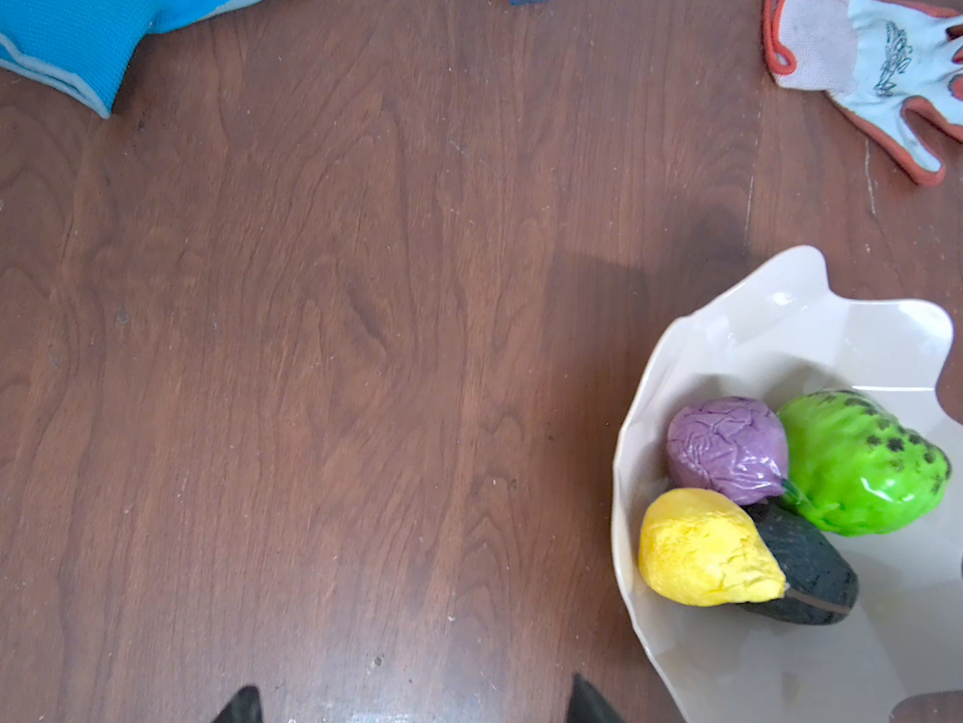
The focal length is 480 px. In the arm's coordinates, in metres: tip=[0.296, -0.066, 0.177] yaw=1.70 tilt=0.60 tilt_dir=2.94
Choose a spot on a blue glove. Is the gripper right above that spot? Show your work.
Blue glove: at (59, 31)
Where the gripper would land: (352, 557)
Offset right in the picture ≈ -0.143 m
Offset up in the picture ≈ 0.239 m
Picture right, in the arm's axes = (cos(yaw), sin(yaw)) = (cos(1.70), sin(1.70)) = (-0.129, 0.992)
Picture up, in the arm's axes = (-sin(yaw), cos(yaw)) = (-0.992, -0.129)
Move = offset right × picture right + offset up × picture up = -0.143 × (-0.129, 0.992) + 0.239 × (-0.992, -0.129) = (-0.219, -0.173) m
Target = tip + move = (0.296, -0.066) + (-0.219, -0.173) = (0.077, -0.239) m
Length of the move = √((-0.219)² + (-0.173)²) = 0.279 m
Lined up (within 0.02 m)? 0.279 ≥ 0.02, so no
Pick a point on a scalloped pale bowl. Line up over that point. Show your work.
Scalloped pale bowl: at (800, 690)
Where the gripper would land: (352, 557)
Offset right in the picture ≈ 0.239 m
Offset up in the picture ≈ -0.068 m
Picture right, in the arm's axes = (cos(yaw), sin(yaw)) = (cos(1.70), sin(1.70)) = (-0.129, 0.992)
Picture up, in the arm's axes = (-sin(yaw), cos(yaw)) = (-0.992, -0.129)
Move = offset right × picture right + offset up × picture up = 0.239 × (-0.129, 0.992) + (-0.068) × (-0.992, -0.129) = (0.037, 0.246) m
Target = tip + move = (0.296, -0.066) + (0.037, 0.246) = (0.333, 0.180) m
Length of the move = √(0.037² + 0.246²) = 0.249 m
Lined up before moving (within 0.02 m)? 0.249 ≥ 0.02, so no
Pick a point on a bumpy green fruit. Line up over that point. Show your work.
Bumpy green fruit: at (867, 472)
Where the gripper would land: (352, 557)
Offset right in the picture ≈ 0.247 m
Offset up in the picture ≈ 0.041 m
Picture right, in the arm's axes = (cos(yaw), sin(yaw)) = (cos(1.70), sin(1.70)) = (-0.129, 0.992)
Picture up, in the arm's axes = (-sin(yaw), cos(yaw)) = (-0.992, -0.129)
Move = offset right × picture right + offset up × picture up = 0.247 × (-0.129, 0.992) + 0.041 × (-0.992, -0.129) = (-0.073, 0.240) m
Target = tip + move = (0.296, -0.066) + (-0.073, 0.240) = (0.223, 0.174) m
Length of the move = √((-0.073)² + 0.240²) = 0.251 m
Lined up before moving (within 0.02 m)? 0.251 ≥ 0.02, so no
